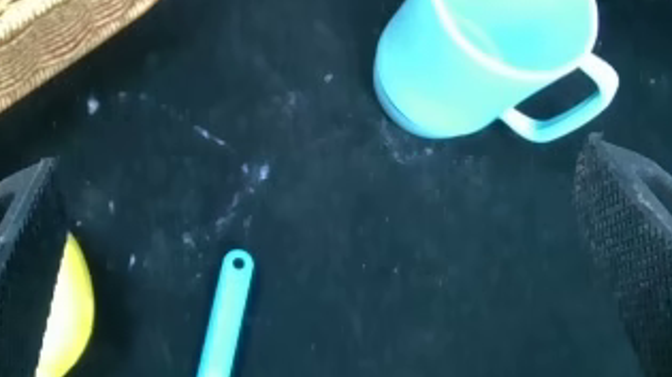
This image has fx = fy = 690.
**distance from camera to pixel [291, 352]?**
327 millimeters

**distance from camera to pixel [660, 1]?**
468 millimeters

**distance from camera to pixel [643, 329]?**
111 millimeters

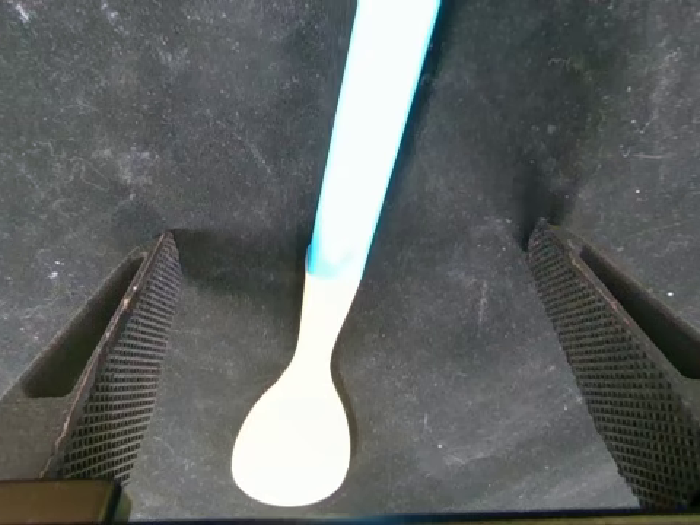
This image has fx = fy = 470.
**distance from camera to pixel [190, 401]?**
156 millimeters

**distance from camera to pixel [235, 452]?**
162 millimeters

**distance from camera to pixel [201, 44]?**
97 millimeters

